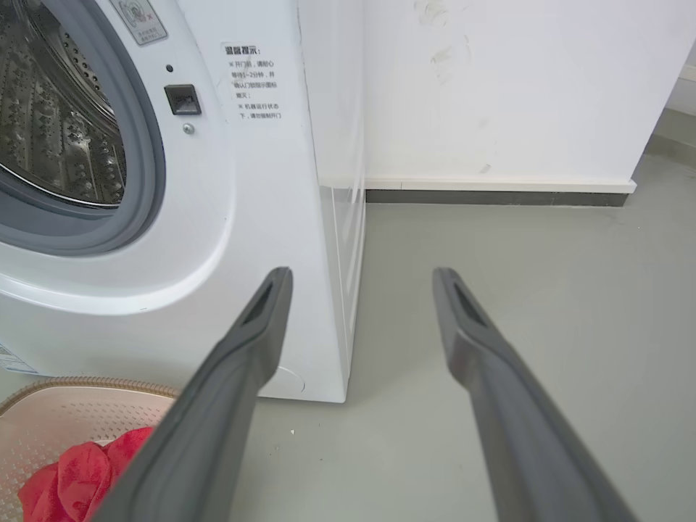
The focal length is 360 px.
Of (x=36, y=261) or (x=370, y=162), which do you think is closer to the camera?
(x=36, y=261)

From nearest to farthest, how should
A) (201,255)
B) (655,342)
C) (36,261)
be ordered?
(201,255)
(36,261)
(655,342)

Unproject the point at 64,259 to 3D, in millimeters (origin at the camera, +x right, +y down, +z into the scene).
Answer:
(-330, -2, 413)

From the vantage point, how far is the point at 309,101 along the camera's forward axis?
247 millimetres

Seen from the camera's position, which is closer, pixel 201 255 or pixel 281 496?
pixel 201 255

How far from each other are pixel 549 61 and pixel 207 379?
34.86 inches

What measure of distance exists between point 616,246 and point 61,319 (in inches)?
41.50

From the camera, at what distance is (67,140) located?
0.59 m

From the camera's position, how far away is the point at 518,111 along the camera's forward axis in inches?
30.53

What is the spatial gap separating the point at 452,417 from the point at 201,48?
561 millimetres

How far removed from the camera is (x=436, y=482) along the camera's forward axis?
487 mm

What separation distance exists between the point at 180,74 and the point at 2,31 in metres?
0.53

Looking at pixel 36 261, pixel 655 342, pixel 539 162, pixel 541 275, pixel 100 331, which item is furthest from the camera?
pixel 539 162

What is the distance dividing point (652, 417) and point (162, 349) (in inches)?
28.80

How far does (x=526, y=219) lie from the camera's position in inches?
35.23

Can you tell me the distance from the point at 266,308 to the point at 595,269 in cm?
86.1

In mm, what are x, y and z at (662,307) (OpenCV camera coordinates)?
(614, 92, 663)

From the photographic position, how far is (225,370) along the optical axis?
0.07 meters

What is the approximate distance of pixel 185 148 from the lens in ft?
0.97

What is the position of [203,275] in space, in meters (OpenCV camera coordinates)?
(-0.153, 0.015, 0.379)

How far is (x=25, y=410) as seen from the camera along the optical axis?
46.1cm

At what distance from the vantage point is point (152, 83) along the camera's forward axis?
26.2 centimetres

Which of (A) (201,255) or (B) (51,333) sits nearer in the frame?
(A) (201,255)
